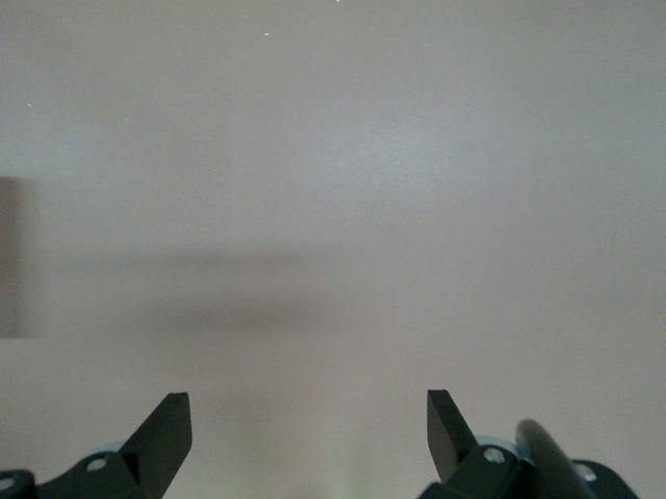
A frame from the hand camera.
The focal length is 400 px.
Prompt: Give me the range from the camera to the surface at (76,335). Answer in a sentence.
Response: Its depth is about 0.640 metres.

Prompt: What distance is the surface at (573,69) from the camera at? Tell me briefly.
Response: Around 0.597 metres.

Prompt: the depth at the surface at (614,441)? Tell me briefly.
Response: 0.680 metres, roughly.

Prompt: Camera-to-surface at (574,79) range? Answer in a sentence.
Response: The camera is 0.599 metres from the surface at (574,79).

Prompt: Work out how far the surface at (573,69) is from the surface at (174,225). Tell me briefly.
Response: Just about 0.650 metres.

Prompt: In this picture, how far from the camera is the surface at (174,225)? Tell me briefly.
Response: 0.620 metres or so.

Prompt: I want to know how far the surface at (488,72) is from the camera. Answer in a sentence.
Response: It's 0.597 metres away.

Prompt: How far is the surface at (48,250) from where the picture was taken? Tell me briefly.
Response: Approximately 0.622 metres.

